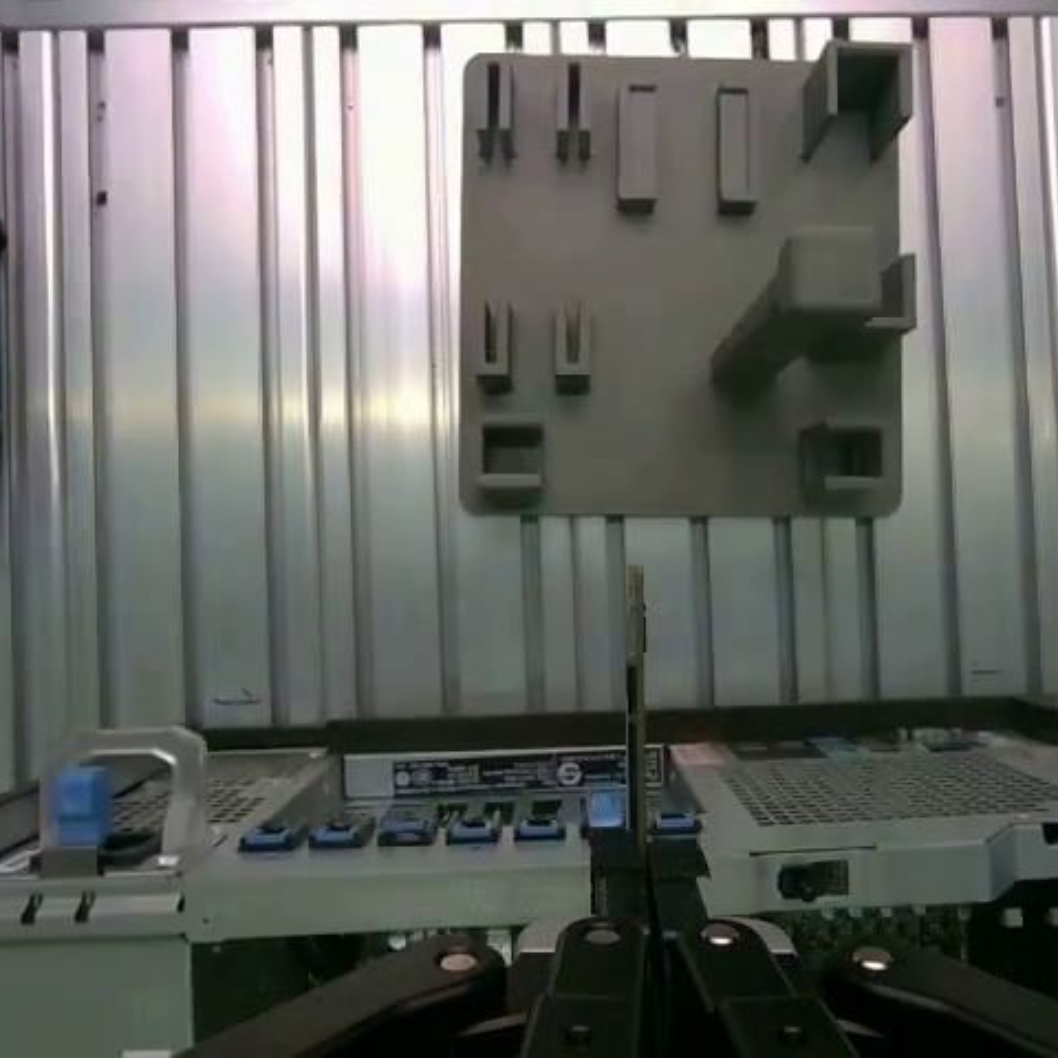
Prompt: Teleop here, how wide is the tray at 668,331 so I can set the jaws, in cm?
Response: Close to 20.3 centimetres.

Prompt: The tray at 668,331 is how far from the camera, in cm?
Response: 40.9 centimetres from the camera.

